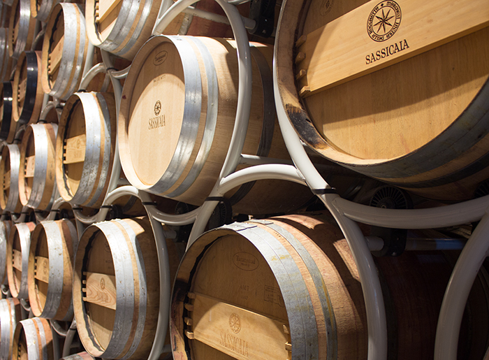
> When you look at this picture and think about how far things are from the camera, which would you say is nearer, the wooden wine barrel at (198, 122) or the wooden plank panel at (100, 289)?
wooden wine barrel
> Which one is more in the foreground, the spot at pixel (260, 282) or the spot at pixel (100, 186)?
spot at pixel (260, 282)
> Compute the depth of the spot at pixel (367, 107) in camera coordinates. In metres, please. Leave out the unit.
1.56
> Where along the depth axis is the spot at pixel (280, 254), counting from the camera in metres? Leave out the unit.
1.66
> Between the wooden plank panel at (100, 289) and the wooden wine barrel at (198, 122), what's the distance in metres? Leave out the unit.
1.05
> what's the real distance the spot at pixel (367, 107) to the spot at pixel (100, 186)
In metres, please. Leave out the unit.
1.78
